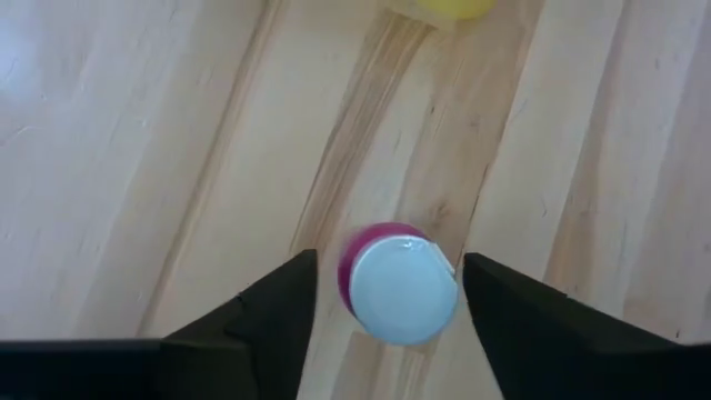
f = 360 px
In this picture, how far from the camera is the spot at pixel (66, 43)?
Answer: about 178 millimetres
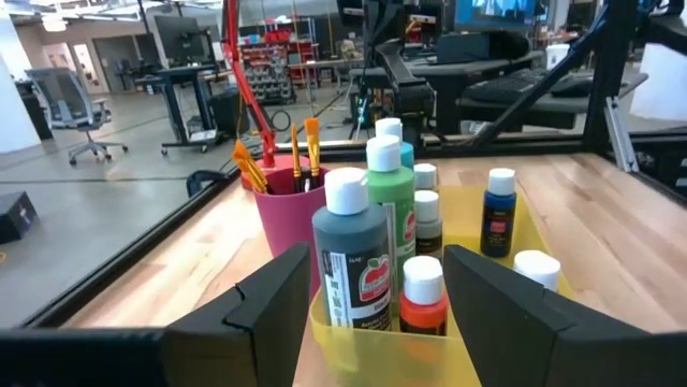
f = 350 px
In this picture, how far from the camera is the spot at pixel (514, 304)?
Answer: about 69 millimetres
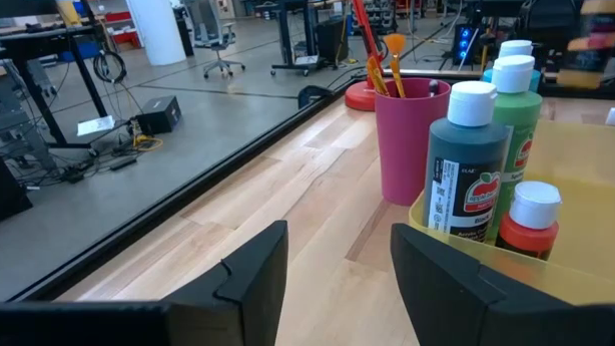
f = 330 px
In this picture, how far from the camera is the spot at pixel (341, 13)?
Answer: about 3651 millimetres
